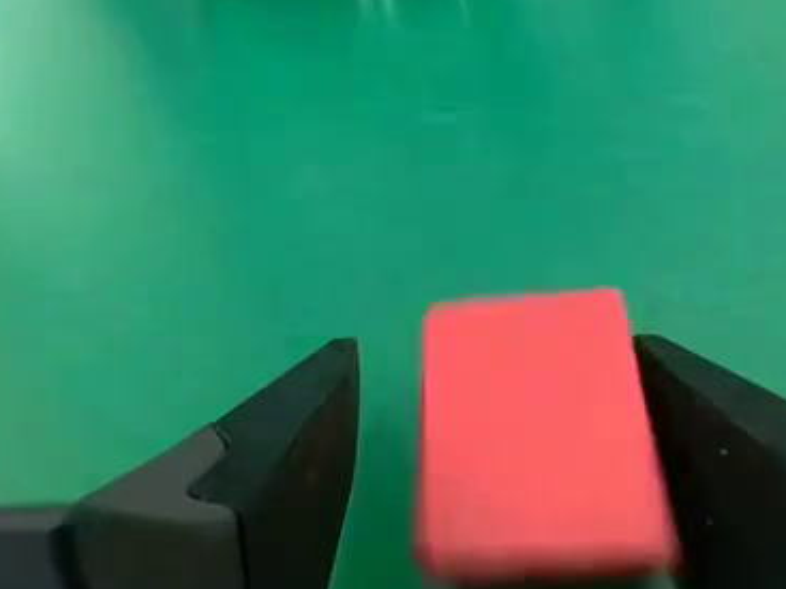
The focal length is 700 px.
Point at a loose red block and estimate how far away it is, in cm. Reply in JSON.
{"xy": [540, 433], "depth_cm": 8.7}
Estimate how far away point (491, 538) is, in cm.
8.0
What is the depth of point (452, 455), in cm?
8.8
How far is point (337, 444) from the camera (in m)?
0.088
